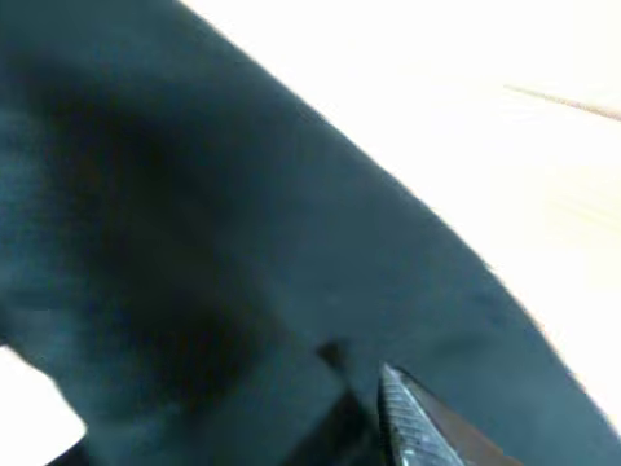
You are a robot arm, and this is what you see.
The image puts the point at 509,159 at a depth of 35 cm.
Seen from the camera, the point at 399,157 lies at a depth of 37 cm.
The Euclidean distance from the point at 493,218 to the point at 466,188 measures 3 cm.
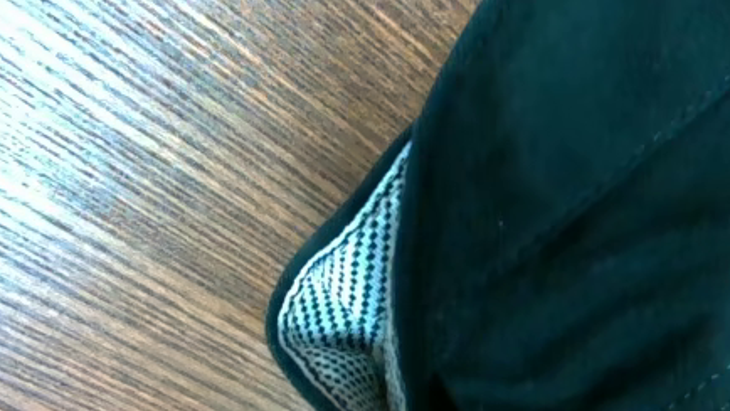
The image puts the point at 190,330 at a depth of 9 cm.
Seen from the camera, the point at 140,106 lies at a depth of 8 cm.
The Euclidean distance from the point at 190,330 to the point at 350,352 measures 3 cm.
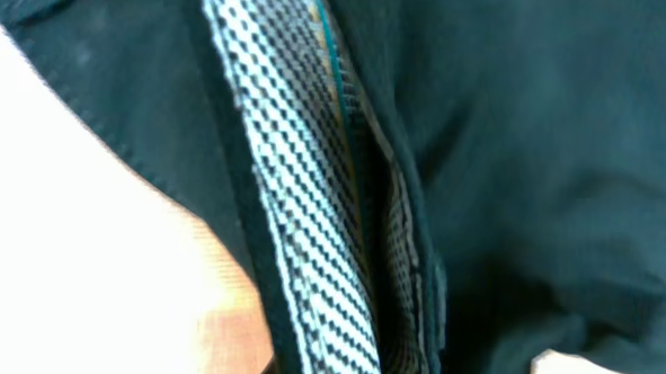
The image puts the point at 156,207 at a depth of 16 cm.
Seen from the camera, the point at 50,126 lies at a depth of 14 cm.
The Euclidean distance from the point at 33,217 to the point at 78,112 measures 5 cm.
